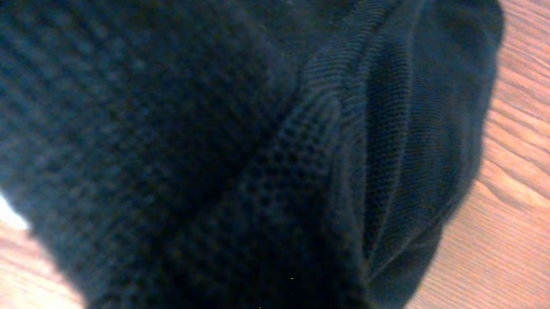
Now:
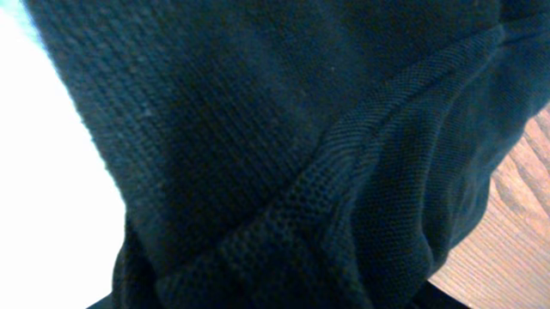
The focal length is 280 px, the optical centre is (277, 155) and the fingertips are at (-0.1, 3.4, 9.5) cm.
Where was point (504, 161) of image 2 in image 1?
[486, 167]
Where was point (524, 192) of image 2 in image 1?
[523, 190]
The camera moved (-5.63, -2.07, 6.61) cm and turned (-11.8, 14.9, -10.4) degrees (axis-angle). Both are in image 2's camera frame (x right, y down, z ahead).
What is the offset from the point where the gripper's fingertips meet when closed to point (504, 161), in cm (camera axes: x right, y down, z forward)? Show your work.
Match in image 1: (486, 167)
Lens distortion: small
With the camera's turn undone = (486, 167) rotated by (11.8, -14.9, 10.4) degrees = (390, 138)
Shift in x = 390 - 504 = -114 px
Pixels from centre = 390 - 277 = 113 px
Depth = (focal length * move right - pixels from centre * move ahead) / shift = (280 * (-5.63) - 113 * 6.61) / (-114) = (-1576.4 - 746.93) / (-114) = -2323.33 / (-114) = 20.4 cm
Right of the camera: about 16.8 cm
Down from the camera: about 0.5 cm
Offset = (right, down, depth) - fingertips = (16.8, 0.5, 20.4) - (-0.1, 3.4, 9.5) = (16.9, -2.9, 10.9) cm
Would closing now pinch that exact spot? no
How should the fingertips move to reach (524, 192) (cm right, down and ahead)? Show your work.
Match in image 1: (523, 190)
Lens distortion: small
With the camera's turn undone = (523, 190) rotated by (11.8, -14.9, 10.4) degrees = (410, 162)
Shift in x = 410 - 524 = -114 px
Pixels from centre = 410 - 277 = 133 px
Depth = (focal length * move right - pixels from centre * move ahead) / shift = (280 * (-5.63) - 133 * 6.61) / (-114) = (-1576.4 - 879.13) / (-114) = -2455.53 / (-114) = 21.5 cm
Right of the camera: about 19.3 cm
Down from the camera: about 2.9 cm
Offset = (right, down, depth) - fingertips = (19.3, 2.9, 21.5) - (-0.1, 3.4, 9.5) = (19.4, -0.5, 12.0) cm
Would closing now pinch that exact spot? no
